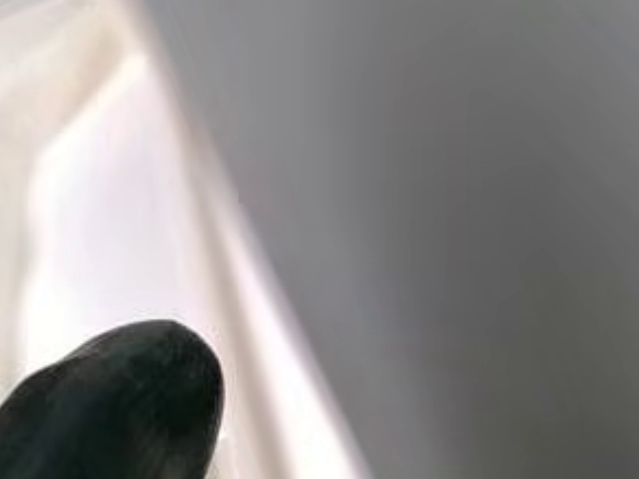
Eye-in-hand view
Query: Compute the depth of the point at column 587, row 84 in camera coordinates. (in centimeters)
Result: 6
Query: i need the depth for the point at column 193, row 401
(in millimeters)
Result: 92
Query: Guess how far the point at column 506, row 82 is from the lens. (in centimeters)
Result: 6
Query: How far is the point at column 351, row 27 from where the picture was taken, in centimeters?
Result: 6
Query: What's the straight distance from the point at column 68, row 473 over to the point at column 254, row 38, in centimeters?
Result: 4
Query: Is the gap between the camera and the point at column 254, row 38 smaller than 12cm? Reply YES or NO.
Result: YES
